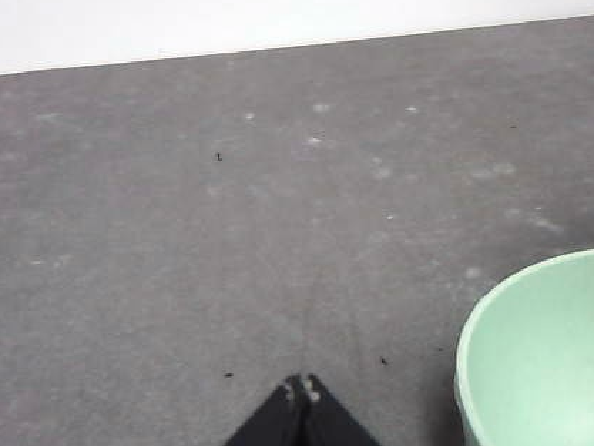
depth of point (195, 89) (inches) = 26.3
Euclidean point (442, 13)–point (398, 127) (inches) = 11.6
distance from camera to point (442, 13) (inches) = 30.6
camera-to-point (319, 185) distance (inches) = 18.5
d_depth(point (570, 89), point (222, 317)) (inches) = 9.9
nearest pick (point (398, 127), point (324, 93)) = point (398, 127)
